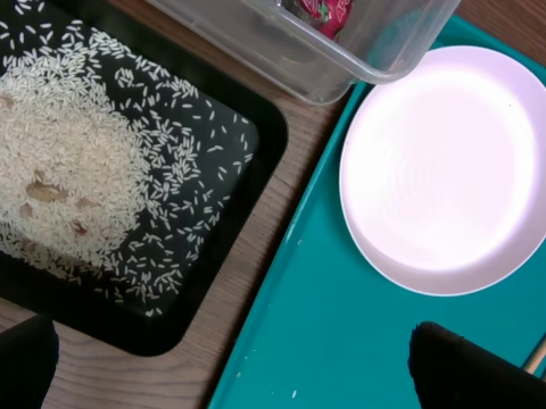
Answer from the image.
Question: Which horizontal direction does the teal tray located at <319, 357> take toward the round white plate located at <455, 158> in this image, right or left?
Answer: Right

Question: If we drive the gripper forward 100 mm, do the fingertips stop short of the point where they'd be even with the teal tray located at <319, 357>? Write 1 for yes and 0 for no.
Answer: 1

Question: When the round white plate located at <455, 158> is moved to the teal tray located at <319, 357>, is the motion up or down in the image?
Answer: Down

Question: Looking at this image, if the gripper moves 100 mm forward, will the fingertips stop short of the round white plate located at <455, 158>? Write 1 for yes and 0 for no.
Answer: 1

